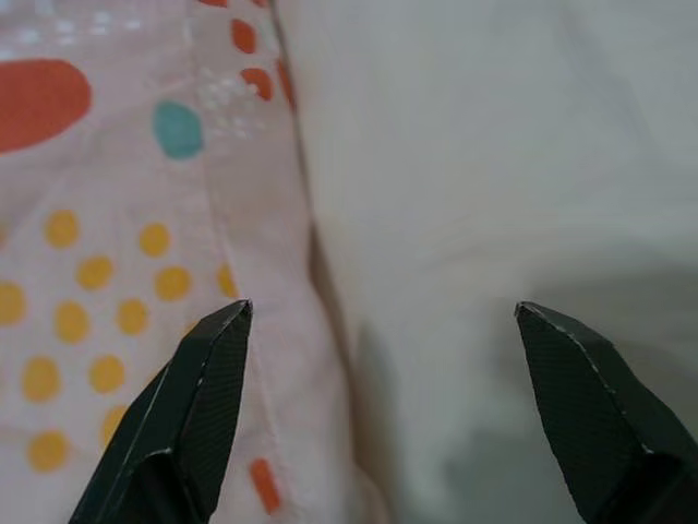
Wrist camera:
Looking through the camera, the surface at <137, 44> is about 8.3 in away.
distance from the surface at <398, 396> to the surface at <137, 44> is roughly 8.0 in
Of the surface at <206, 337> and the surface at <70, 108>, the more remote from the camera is the surface at <70, 108>.
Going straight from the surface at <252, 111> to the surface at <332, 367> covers 5.5 in.
